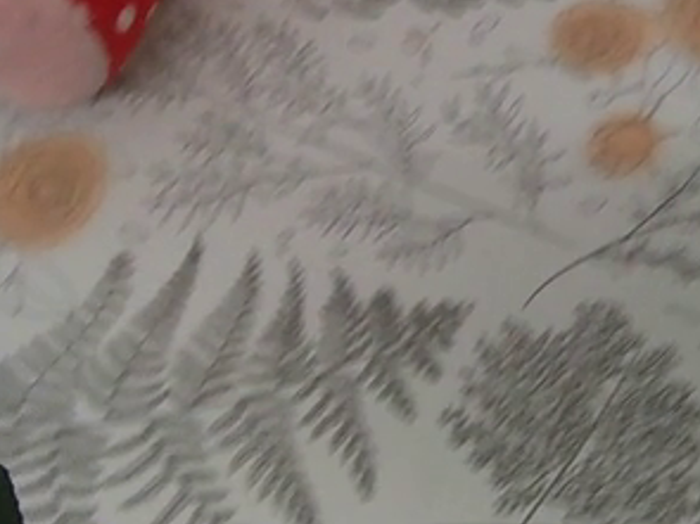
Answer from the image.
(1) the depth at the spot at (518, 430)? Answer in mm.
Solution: 235 millimetres
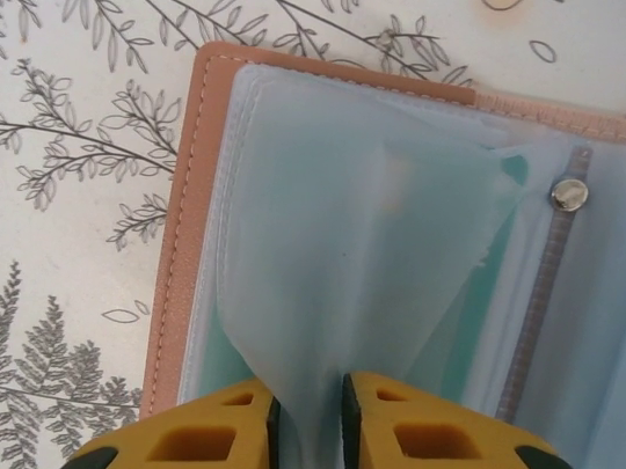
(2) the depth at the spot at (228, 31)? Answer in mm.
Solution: 99 millimetres
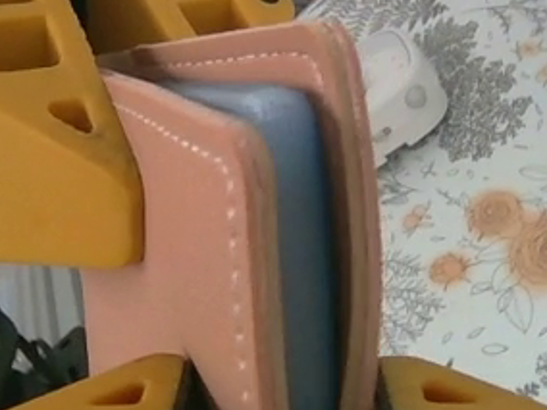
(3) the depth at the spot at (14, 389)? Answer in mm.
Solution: 448 millimetres
